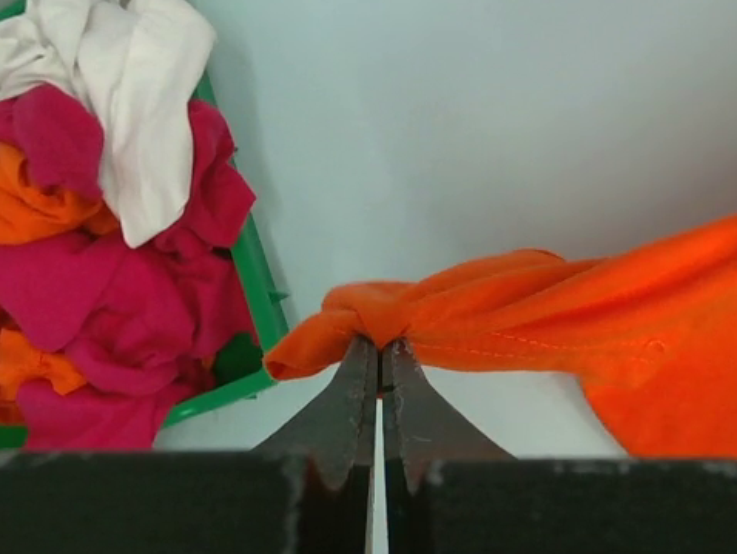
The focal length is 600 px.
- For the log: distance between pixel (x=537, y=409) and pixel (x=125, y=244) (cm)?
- 27.6 centimetres
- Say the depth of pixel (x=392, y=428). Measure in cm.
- 9.0 centimetres
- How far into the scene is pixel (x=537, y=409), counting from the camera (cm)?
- 37.8 centimetres
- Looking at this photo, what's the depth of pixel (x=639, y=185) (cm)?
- 37.9 centimetres
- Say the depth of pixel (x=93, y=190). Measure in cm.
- 34.4 centimetres
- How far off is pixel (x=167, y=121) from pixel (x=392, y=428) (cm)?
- 30.0 centimetres
